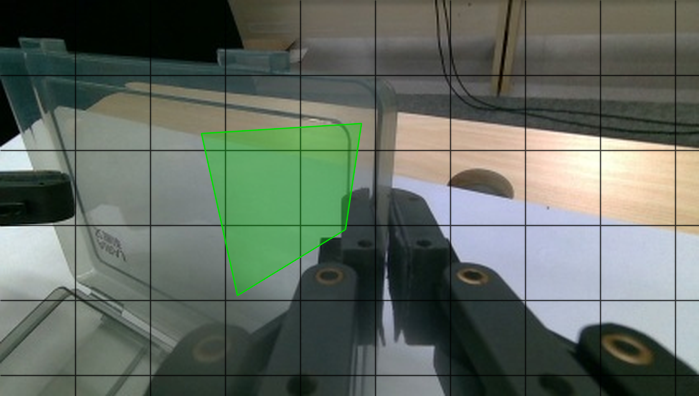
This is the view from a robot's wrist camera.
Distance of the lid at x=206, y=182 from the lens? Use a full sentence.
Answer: The picture puts the lid at x=206, y=182 at a depth of 16.8 cm.
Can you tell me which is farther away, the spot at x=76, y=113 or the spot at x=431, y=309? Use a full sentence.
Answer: Between the spot at x=431, y=309 and the spot at x=76, y=113, the one that lies farther from the camera is the spot at x=76, y=113.
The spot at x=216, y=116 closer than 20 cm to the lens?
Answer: Yes.
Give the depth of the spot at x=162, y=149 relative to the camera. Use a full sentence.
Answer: From where the picture was taken, the spot at x=162, y=149 is about 17.1 cm away.
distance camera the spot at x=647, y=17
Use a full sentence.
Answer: The estimated depth of the spot at x=647, y=17 from the camera is 106.5 cm.
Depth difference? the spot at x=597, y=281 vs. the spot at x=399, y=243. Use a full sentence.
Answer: Subtracting the depth of the spot at x=399, y=243 from that of the spot at x=597, y=281 gives 11.2 cm.
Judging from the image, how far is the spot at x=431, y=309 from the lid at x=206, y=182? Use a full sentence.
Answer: distance from the spot at x=431, y=309 to the lid at x=206, y=182 is roughly 12.7 cm
